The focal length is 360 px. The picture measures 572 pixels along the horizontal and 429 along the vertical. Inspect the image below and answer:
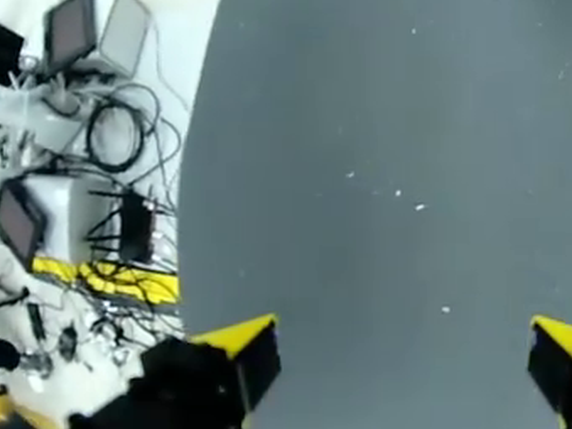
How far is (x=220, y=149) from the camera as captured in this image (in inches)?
12.24

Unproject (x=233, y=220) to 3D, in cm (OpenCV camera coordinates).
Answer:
(-4.7, 0.6, 31.1)

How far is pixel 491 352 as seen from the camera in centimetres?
28.3

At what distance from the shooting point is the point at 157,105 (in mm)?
1000

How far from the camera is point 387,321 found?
0.295 metres

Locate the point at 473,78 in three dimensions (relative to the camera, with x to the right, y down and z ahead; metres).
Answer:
(0.165, -0.126, 0.273)

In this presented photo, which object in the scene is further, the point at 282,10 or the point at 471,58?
the point at 282,10

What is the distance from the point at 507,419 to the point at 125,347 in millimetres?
1267

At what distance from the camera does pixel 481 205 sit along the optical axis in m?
0.278

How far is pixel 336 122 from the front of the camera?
0.293 meters

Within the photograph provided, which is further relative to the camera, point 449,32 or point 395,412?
point 395,412

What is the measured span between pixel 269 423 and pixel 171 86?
946 mm

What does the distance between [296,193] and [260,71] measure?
0.374 feet

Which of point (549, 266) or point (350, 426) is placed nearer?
point (549, 266)

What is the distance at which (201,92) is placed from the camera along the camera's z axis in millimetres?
312

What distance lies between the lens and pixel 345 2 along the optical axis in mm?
288

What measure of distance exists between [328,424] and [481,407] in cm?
15.9

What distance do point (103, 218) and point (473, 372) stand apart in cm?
102.1

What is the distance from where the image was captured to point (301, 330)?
1.009 feet

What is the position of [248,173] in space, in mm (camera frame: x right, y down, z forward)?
(-33, -35, 307)

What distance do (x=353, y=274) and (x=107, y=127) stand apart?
1.027 meters
